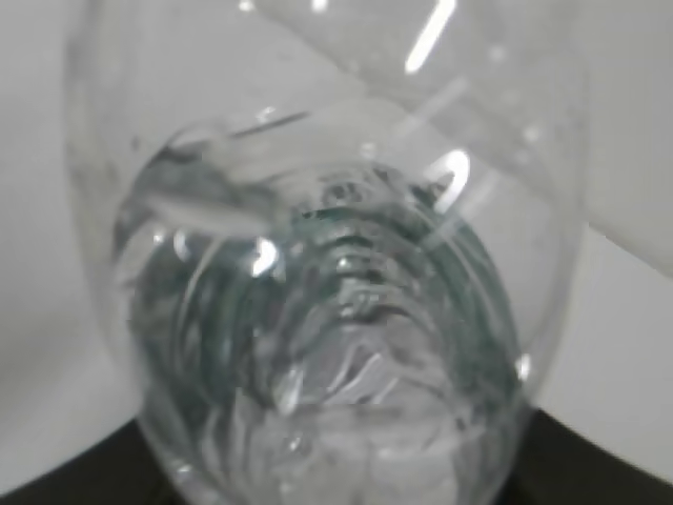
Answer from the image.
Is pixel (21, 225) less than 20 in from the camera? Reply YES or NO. YES
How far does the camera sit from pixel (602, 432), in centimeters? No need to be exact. Around 37 cm
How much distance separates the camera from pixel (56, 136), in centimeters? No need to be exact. Around 32 cm
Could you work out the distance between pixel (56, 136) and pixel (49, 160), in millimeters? Around 21 mm
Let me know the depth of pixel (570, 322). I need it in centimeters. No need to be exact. Around 43 cm
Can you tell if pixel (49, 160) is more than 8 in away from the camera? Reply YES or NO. YES
